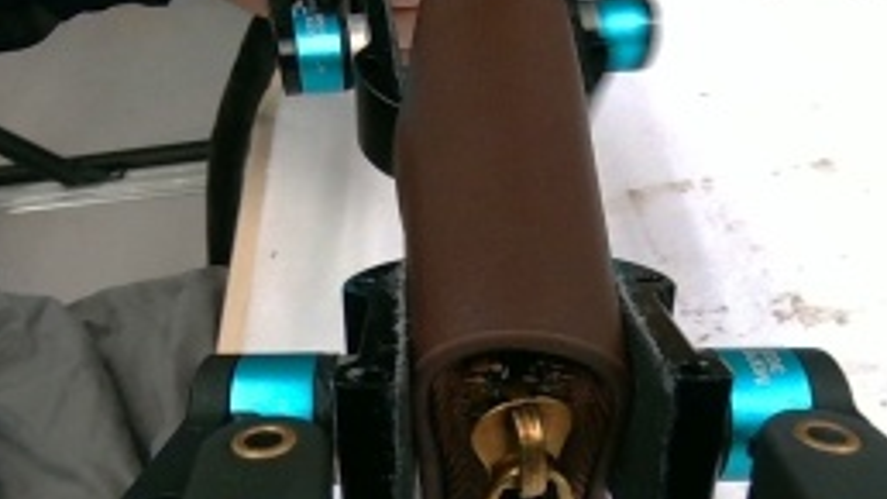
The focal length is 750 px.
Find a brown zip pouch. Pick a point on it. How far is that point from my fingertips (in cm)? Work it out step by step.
Where the fingertips would meet: at (501, 407), depth ≈ 11.2 cm
Brown zip pouch: at (517, 356), depth ≈ 9.1 cm
Ahead = object depth − fingertip depth = 9.1 − 11.2 = -2.1 cm
Right of the fingertips ≈ 0.0 cm
Down from the fingertips ≈ -0.7 cm
Straight-line distance = √(ahead² + right² + down²) = √((-2.1)² + 0.0² + (-0.7)²) = 2.2 cm
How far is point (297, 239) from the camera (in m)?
0.279
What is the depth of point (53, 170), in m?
1.259
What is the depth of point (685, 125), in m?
0.293
